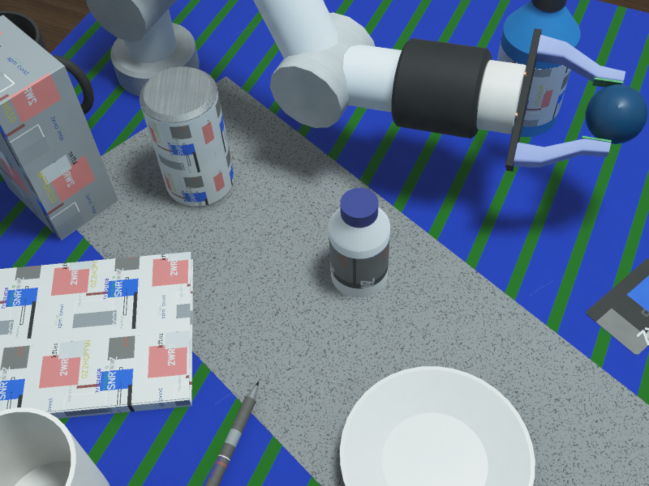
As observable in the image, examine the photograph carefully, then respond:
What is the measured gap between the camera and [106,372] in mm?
645

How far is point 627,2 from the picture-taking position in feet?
6.298

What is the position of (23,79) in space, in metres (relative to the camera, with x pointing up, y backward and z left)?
(0.126, -0.615, 0.232)

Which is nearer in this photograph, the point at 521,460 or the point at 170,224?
the point at 521,460

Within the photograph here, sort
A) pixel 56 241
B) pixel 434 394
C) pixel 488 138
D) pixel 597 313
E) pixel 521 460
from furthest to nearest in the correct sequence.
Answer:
pixel 488 138 > pixel 56 241 > pixel 597 313 > pixel 434 394 > pixel 521 460

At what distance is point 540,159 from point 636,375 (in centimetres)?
19.1

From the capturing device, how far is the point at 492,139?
0.792 metres

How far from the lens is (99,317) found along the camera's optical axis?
2.214ft

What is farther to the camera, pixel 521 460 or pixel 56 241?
pixel 56 241

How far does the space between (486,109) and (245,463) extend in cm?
33.5

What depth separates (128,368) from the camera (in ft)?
2.120

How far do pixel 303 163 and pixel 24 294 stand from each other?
284 mm

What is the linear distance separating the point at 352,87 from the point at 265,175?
5.90 inches

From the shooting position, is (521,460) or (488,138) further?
(488,138)

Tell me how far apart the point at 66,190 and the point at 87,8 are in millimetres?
1426

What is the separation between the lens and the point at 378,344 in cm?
66.5

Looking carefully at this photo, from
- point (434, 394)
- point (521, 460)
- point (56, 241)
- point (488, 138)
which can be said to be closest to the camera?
point (521, 460)

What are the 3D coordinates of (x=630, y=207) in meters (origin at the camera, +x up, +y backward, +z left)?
(0.033, -0.738, -0.283)

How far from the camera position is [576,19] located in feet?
2.922

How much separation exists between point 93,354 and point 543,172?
17.51 inches

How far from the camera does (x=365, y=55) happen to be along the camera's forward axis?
0.664 metres

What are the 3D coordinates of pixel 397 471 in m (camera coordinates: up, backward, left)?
(-0.171, -0.599, -0.055)

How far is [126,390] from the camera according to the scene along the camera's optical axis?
635mm
